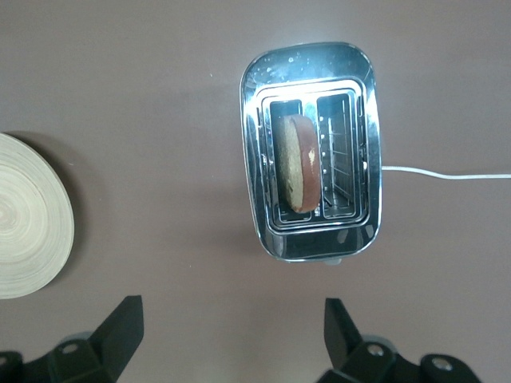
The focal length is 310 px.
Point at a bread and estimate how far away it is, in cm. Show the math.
Position in the image: (297, 149)
Opposite edges: (292, 115), (303, 211)
Size in the image = sqrt((303 - 292)**2 + (211 - 115)**2) = 97 px
Physical size ~ 10.1 cm
Distance from the camera = focal length * physical size / size in the image = 310 * 10.1 / 97 = 32.3 cm
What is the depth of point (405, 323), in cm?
58.6
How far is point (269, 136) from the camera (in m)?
0.348
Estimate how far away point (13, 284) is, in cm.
56.3
